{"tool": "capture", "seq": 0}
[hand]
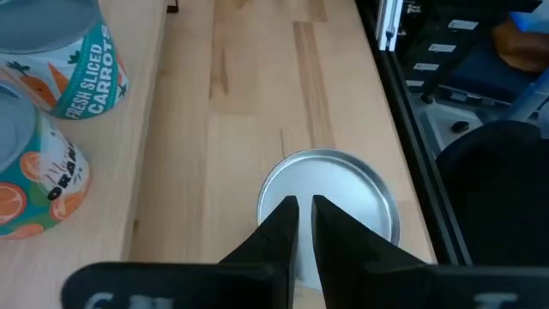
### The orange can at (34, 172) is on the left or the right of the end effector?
left

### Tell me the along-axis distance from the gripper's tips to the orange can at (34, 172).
18 mm

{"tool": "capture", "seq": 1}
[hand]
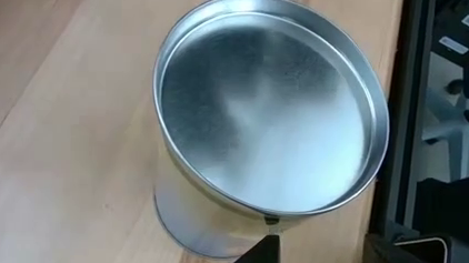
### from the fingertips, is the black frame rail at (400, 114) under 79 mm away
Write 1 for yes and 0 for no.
0

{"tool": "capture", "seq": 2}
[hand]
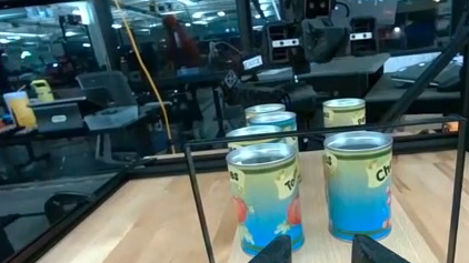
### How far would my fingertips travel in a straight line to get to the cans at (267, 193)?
222 mm

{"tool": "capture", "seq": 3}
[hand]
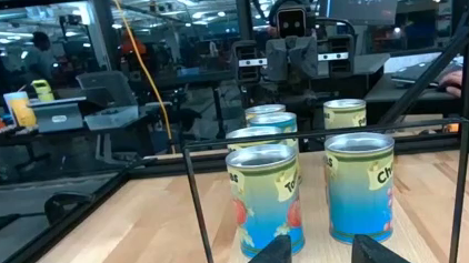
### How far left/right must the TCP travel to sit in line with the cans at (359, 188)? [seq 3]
right 58 mm

